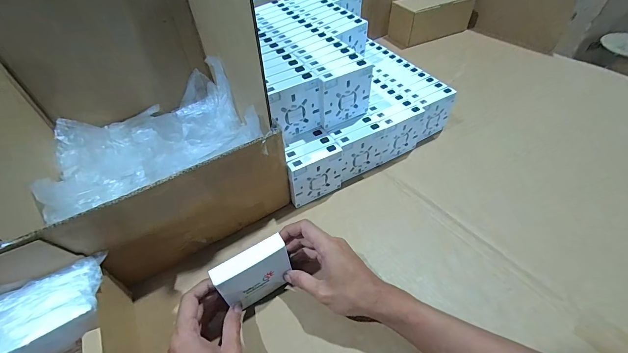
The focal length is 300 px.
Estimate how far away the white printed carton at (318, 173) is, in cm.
47.5
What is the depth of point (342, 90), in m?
0.462
